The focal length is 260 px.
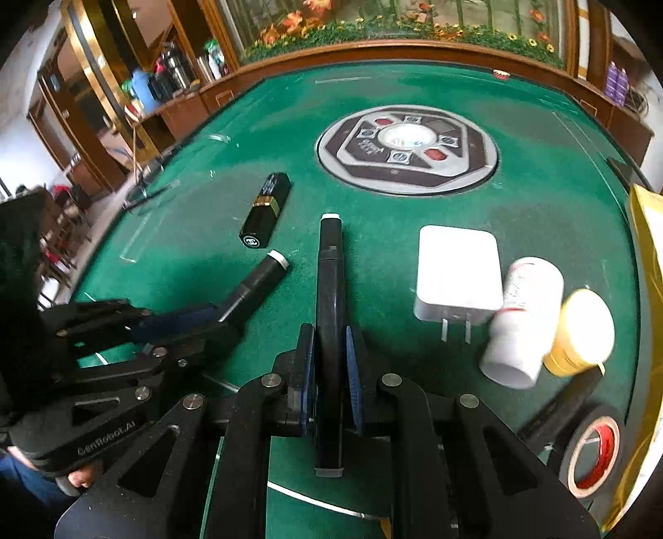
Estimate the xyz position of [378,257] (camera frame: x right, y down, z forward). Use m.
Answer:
(0.032, -0.008, 0.159)

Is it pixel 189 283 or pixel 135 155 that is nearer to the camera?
pixel 189 283

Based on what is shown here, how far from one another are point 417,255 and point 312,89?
1.344 feet

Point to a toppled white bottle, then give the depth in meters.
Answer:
[522,319], 0.087 meters

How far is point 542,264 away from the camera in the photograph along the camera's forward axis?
9.6cm

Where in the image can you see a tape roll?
(592,447)

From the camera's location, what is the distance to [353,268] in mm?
159

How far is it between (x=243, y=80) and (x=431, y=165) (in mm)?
1404

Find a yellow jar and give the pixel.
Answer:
[580,331]

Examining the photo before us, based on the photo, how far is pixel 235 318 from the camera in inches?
5.60

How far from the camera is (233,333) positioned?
137mm

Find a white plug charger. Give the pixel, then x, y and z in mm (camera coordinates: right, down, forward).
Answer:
(456, 270), at (64, 0, 116)

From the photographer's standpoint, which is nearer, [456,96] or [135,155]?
[456,96]

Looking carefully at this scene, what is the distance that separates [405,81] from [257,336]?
0.450 m

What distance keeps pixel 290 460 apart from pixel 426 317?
10.4 cm

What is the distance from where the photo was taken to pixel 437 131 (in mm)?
227

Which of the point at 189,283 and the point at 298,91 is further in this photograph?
the point at 298,91

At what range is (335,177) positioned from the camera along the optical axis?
213 millimetres

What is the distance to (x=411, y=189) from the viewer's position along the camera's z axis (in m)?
0.186

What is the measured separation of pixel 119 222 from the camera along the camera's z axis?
11.34 inches

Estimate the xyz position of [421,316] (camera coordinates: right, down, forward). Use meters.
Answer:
(0.049, 0.024, 0.127)
